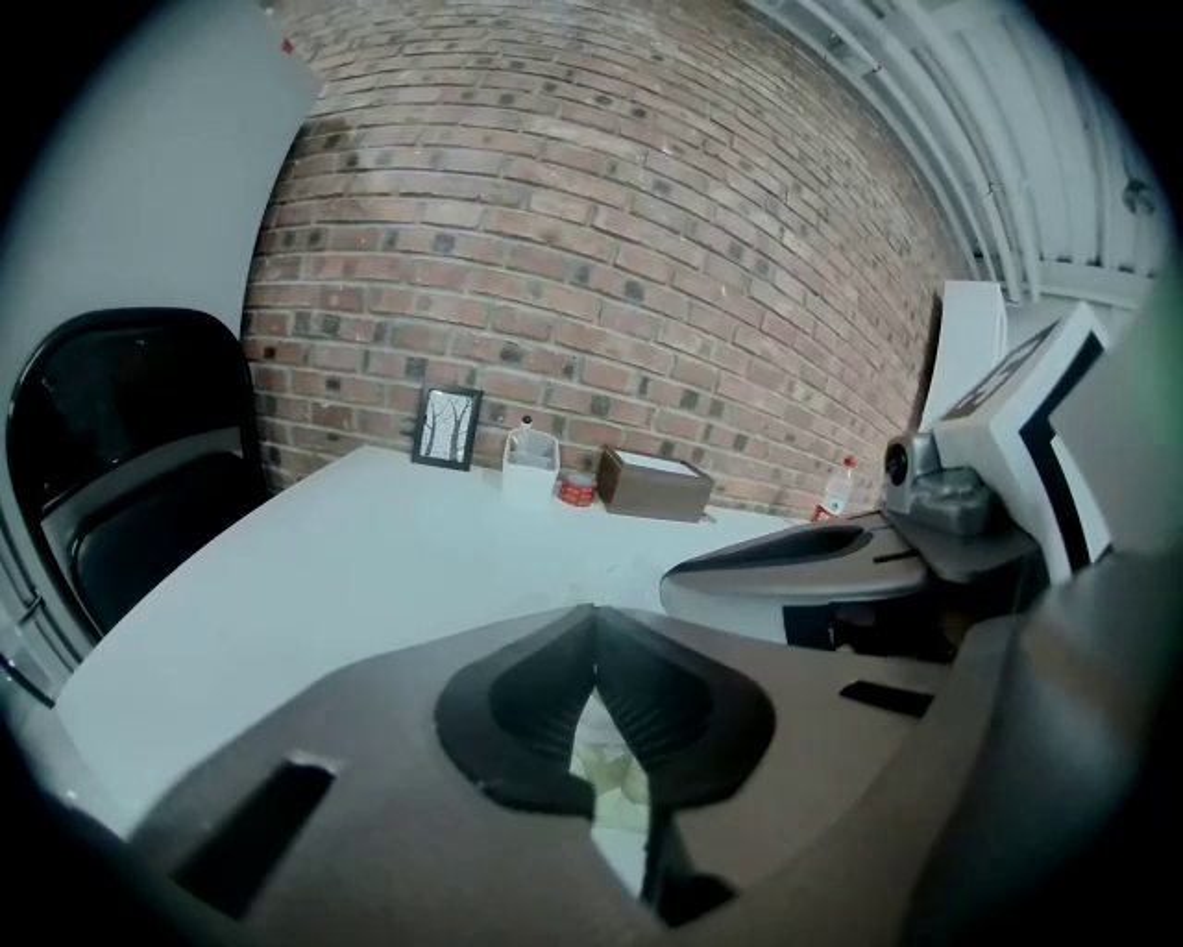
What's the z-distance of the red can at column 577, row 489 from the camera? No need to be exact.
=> 479 millimeters.
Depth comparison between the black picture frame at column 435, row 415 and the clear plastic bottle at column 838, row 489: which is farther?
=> The clear plastic bottle.
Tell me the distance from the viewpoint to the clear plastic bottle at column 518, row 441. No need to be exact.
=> 470 millimeters.
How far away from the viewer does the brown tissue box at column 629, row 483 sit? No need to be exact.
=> 477 millimeters.
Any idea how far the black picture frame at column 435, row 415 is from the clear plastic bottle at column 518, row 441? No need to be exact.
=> 167 millimeters.
